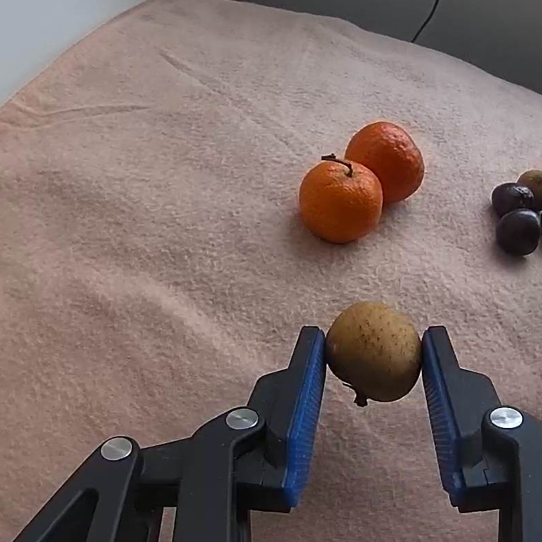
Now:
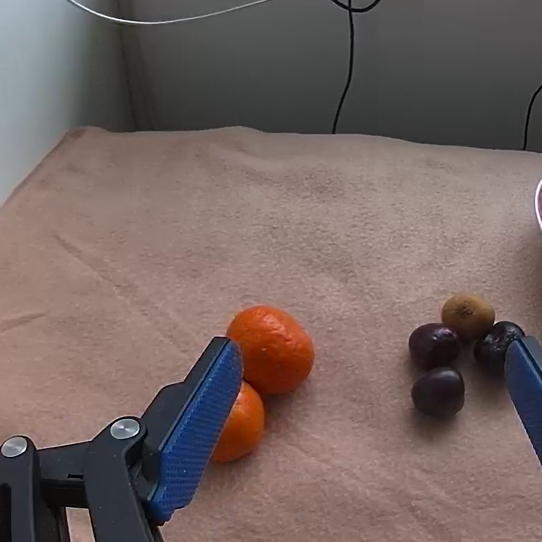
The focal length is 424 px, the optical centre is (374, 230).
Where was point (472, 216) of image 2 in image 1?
[535, 133]
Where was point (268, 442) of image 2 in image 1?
[374, 239]
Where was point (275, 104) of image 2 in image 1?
[359, 19]
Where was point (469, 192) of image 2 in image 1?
[533, 117]
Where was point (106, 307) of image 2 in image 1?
[218, 111]
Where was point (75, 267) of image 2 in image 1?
[185, 78]
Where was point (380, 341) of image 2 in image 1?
[468, 189]
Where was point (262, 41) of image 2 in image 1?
out of view
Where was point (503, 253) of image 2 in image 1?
out of view
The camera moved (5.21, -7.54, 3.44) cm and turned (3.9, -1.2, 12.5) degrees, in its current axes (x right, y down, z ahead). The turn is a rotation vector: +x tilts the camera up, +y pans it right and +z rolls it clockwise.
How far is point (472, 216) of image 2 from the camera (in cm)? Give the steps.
In image 1: (535, 133)
Lens distortion: too large to triangulate
Estimated depth ≈ 29.2 cm
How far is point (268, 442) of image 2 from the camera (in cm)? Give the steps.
In image 1: (374, 239)
Lens distortion: too large to triangulate
Estimated depth ≈ 16.2 cm
